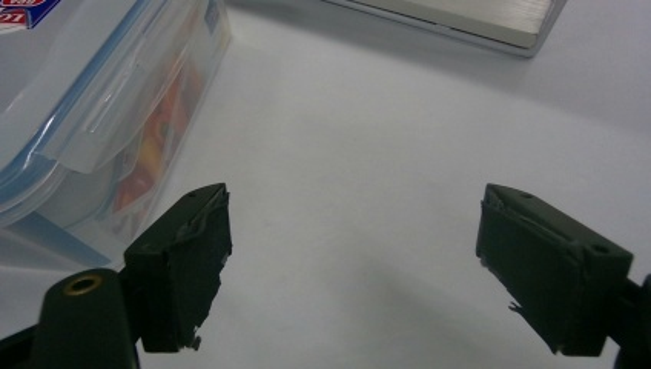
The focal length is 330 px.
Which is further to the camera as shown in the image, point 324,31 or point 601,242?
point 324,31

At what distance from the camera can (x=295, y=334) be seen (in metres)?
0.129

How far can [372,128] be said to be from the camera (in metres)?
0.185

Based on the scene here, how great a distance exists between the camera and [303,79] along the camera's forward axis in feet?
0.689

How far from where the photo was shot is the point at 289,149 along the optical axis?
17.9 cm

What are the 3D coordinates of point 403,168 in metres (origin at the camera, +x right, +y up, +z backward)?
(0.039, 0.008, -0.168)

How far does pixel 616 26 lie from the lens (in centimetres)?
21.9

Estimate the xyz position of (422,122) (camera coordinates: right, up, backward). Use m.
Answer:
(0.054, 0.034, -0.184)

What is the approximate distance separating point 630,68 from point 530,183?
0.376 ft

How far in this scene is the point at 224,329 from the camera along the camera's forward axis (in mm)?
132

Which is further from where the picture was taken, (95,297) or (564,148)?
(564,148)

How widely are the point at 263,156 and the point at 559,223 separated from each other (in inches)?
5.37

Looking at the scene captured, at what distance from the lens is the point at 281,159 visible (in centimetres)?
17.6

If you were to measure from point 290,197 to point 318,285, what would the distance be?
0.045 metres

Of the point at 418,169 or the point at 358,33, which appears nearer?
the point at 418,169

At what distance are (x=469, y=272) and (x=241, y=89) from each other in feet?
0.532

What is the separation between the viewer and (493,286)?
0.135 m

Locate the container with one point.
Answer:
(100, 116)
